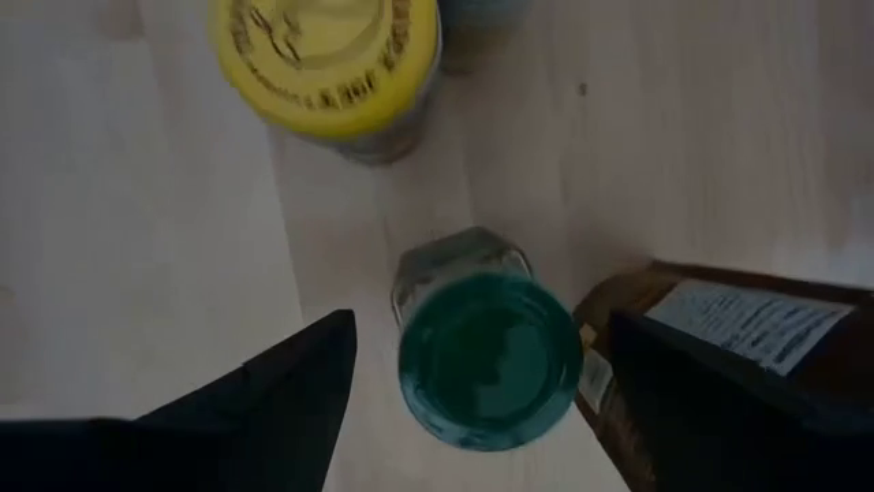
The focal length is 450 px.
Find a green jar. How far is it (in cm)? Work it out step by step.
Position in the image: (488, 358)
Opposite edges: (398, 348), (578, 330)
Span in pixels = √((578 − 398)² + (348 − 330)²) = 181 px
Actual span ≈ 4.2 cm
Depth = focal length × actual span ÷ span in pixels = 450 × 4.2 ÷ 181 = 10.4 cm
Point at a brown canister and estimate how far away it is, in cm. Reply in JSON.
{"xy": [746, 340], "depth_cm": 12.2}
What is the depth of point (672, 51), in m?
0.20
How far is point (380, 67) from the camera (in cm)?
9.3
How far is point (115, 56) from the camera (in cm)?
19.0
